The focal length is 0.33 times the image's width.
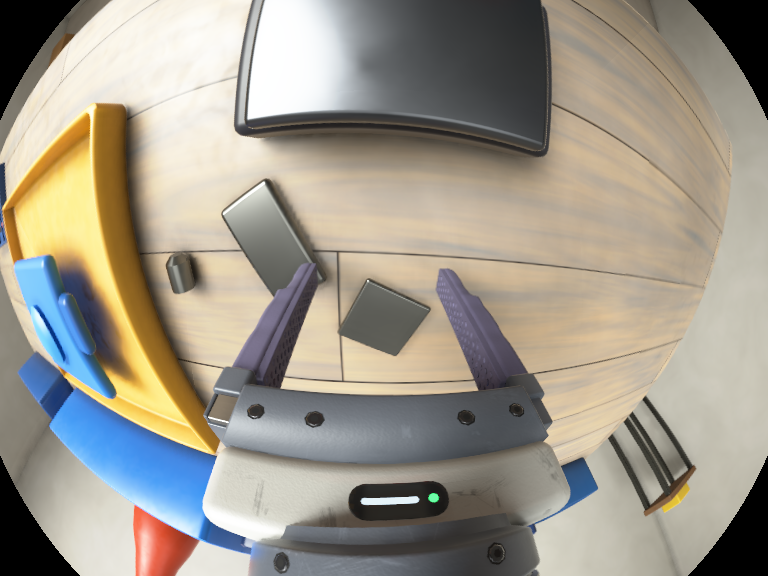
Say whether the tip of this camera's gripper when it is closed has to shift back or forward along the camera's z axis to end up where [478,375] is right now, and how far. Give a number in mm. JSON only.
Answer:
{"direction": "back", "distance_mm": 72}

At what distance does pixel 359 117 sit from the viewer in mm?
98

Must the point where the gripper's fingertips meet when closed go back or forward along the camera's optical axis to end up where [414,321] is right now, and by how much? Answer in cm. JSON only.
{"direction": "forward", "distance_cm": 4.1}

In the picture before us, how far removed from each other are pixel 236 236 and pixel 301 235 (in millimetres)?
52

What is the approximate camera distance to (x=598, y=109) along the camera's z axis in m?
0.125

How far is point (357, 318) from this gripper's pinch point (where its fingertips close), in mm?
53

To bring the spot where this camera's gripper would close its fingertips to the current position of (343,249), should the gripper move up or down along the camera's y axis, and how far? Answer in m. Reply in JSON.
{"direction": "up", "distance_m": 0.021}

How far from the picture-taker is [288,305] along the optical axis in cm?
11.4

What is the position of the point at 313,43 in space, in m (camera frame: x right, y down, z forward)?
(-0.033, -0.116, 0.076)

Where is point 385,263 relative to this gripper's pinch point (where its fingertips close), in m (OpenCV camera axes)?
(0.005, -0.011, 0.022)

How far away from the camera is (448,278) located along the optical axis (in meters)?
0.153

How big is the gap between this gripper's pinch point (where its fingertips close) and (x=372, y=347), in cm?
8.1

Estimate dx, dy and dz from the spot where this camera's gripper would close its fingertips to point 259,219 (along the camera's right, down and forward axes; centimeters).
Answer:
(-8.4, -4.1, -0.8)

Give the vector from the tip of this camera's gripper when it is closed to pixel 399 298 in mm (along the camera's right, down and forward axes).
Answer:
(16, 16, 31)

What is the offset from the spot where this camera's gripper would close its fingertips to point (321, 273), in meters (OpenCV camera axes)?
(-0.042, -0.003, 0.015)

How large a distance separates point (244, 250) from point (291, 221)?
0.045 meters

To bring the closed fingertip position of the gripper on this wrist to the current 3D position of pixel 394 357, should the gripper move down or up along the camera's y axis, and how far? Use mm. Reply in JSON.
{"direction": "down", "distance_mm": 74}

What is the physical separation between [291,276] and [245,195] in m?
0.070

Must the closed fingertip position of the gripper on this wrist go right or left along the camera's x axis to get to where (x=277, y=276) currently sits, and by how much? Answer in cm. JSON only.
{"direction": "left", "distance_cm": 7.7}

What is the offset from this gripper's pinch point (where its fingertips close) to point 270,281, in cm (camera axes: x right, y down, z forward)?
(-8.4, 0.2, 1.4)
